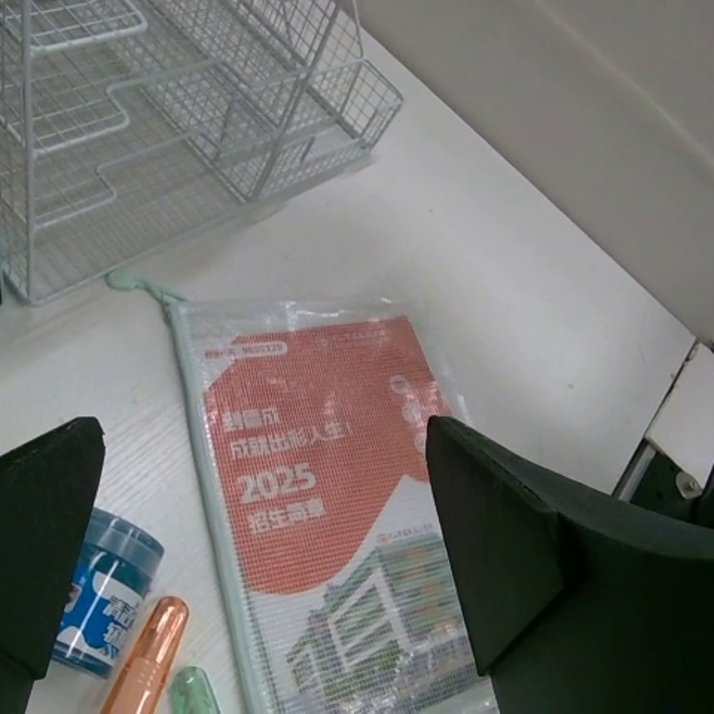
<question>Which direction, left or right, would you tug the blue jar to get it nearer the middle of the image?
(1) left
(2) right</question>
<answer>(2) right</answer>
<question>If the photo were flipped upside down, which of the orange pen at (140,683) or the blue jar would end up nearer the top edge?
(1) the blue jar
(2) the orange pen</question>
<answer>(2) the orange pen</answer>
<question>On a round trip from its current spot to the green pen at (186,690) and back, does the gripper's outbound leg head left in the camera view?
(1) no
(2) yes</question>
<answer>(2) yes</answer>
